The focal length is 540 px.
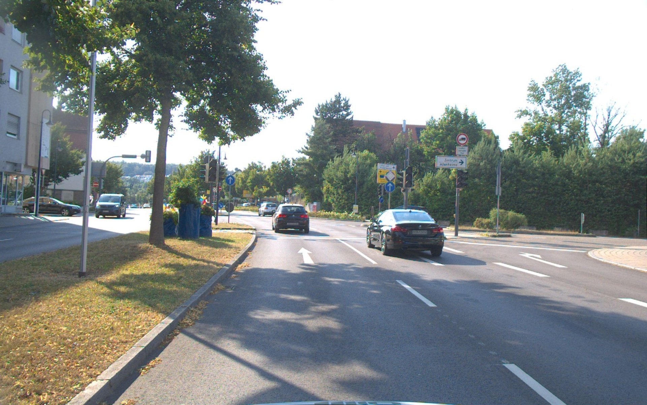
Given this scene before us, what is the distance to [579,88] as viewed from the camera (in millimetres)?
67267

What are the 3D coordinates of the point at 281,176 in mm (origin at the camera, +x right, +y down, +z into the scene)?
(-5935, -2727, 68812)

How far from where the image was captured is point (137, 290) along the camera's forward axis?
873 centimetres

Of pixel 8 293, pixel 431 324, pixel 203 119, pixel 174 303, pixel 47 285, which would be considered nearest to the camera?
pixel 431 324

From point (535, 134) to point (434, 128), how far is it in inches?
472

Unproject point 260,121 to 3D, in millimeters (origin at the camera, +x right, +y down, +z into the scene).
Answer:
(-2137, -2324, 17147)

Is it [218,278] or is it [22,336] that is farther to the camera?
[218,278]

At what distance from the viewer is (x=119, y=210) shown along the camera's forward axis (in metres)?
42.7

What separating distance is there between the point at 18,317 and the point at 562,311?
287 inches

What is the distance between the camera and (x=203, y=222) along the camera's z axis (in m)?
20.8

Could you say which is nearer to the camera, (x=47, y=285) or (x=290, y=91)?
(x=47, y=285)

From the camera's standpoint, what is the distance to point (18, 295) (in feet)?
26.5

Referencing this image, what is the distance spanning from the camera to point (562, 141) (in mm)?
66836

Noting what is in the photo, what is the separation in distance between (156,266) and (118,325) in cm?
589

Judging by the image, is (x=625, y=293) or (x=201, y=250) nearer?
(x=625, y=293)

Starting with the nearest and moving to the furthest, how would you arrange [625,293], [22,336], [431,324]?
[22,336] → [431,324] → [625,293]

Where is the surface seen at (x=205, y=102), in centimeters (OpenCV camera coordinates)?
(-420, -311, 1847)

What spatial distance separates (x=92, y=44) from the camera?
23.2 feet

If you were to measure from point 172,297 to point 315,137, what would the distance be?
6280cm

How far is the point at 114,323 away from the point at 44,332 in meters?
0.75

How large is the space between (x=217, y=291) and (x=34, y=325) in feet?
11.8

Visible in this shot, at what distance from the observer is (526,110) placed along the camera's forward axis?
230ft

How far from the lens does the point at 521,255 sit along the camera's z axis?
57.2ft
